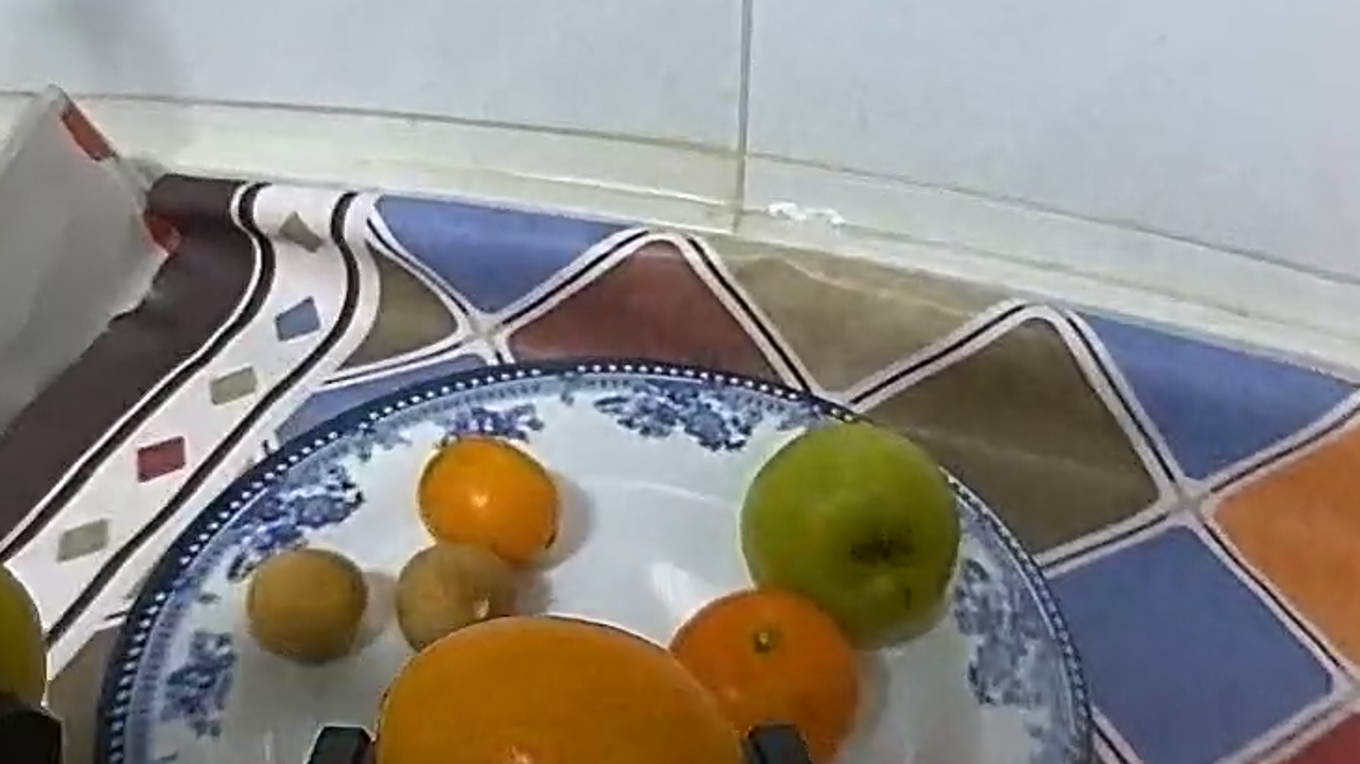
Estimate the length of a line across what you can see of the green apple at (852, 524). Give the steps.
True size ≈ 5.0 cm
Edges: (763, 467), (948, 585)
Size in pixels = √((948 - 763)² + (585 - 467)²) = 219 px
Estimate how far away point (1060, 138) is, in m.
0.289
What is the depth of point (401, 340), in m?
0.367
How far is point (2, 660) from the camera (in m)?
0.141
